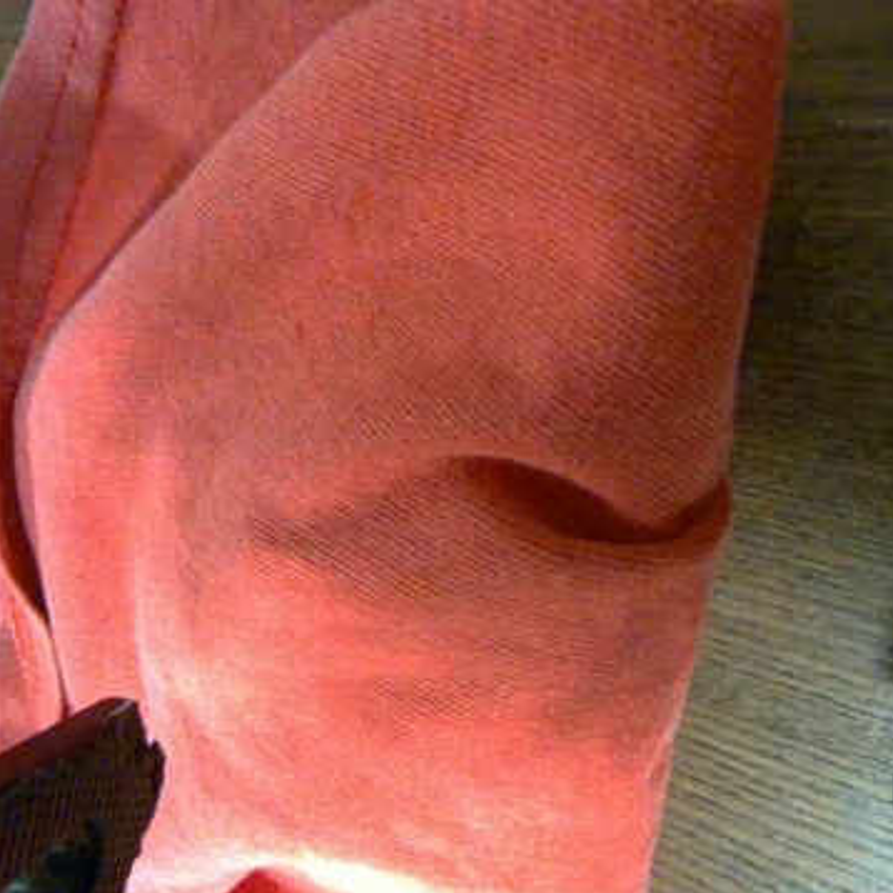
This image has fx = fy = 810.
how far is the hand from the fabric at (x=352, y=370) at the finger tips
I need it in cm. 4.9 centimetres
